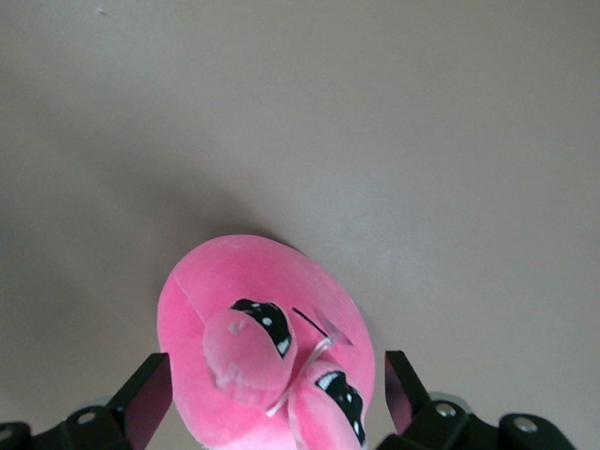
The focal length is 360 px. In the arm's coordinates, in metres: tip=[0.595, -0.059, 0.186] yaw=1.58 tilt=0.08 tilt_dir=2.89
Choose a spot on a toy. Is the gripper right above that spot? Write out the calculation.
Toy: at (272, 329)
Going straight down, the gripper lands at: (279, 345)
Gap right in the picture ≈ -0.004 m
Gap up in the picture ≈ 0.006 m
Picture right, in the arm's axes = (cos(yaw), sin(yaw)) = (cos(1.58), sin(1.58)) = (-0.009, 1.000)
Picture up, in the arm's axes = (-sin(yaw), cos(yaw)) = (-1.000, -0.009)
Move = gap right · picture right + gap up · picture up = -0.004 · (-0.009, 1.000) + 0.006 · (-1.000, -0.009) = (-0.006, -0.004) m
New position = tip + move = (0.595, -0.059) + (-0.006, -0.004) = (0.589, -0.063) m
Distance to move = √((-0.006)² + (-0.004)²) = 0.007 m
Lined up (within 0.02 m)? 0.007 < 0.02, so yes
